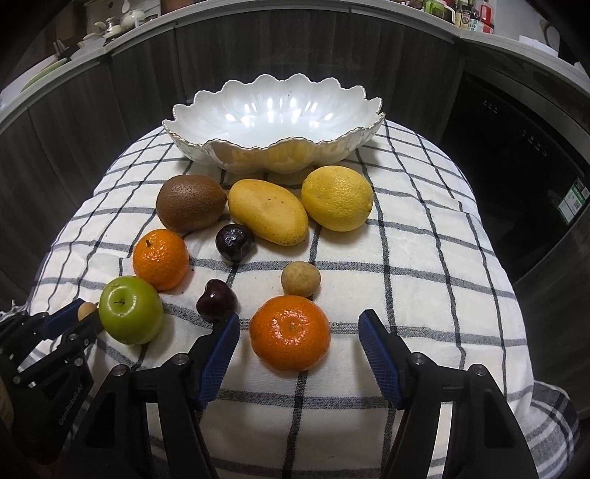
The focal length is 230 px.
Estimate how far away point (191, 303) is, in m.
0.15
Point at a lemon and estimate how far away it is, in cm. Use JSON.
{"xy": [336, 196], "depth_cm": 16.3}
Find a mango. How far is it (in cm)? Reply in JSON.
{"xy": [261, 205], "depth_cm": 17.2}
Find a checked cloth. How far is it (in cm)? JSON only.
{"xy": [423, 263], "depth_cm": 18.0}
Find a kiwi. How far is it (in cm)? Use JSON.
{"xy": [191, 202], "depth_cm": 16.5}
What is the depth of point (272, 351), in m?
0.11
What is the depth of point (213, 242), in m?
0.19
